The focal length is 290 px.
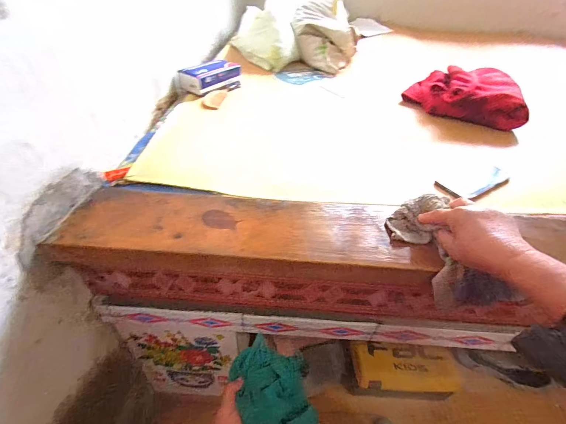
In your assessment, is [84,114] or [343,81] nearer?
[84,114]

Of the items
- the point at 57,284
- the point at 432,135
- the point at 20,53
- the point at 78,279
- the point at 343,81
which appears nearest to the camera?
the point at 20,53

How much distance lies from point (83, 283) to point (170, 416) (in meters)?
0.570

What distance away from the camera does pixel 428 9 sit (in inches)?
78.76

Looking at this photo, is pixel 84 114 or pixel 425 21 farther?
pixel 425 21

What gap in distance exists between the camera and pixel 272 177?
2.493 ft

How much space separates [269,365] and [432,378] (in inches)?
27.48

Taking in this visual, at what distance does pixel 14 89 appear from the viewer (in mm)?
359

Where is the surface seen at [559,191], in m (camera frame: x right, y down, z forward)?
(0.560, -0.042, 0.588)

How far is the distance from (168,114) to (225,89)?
0.235 metres

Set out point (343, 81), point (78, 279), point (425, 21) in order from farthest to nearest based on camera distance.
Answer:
point (425, 21) > point (343, 81) > point (78, 279)

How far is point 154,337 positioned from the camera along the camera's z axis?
610 millimetres

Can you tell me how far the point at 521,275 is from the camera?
308mm

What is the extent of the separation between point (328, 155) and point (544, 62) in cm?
167.7

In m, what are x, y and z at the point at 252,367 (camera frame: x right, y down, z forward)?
(-0.045, 0.227, 0.426)

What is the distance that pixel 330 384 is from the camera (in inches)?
33.14

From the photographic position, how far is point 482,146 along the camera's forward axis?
0.755 metres

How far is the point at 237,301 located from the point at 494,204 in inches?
20.32

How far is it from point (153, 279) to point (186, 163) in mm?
276

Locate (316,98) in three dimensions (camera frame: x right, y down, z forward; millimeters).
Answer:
(106, -366, 934)

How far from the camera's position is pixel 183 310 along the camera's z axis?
0.527m

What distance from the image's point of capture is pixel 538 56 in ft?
5.337

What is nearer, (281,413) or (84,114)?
(281,413)
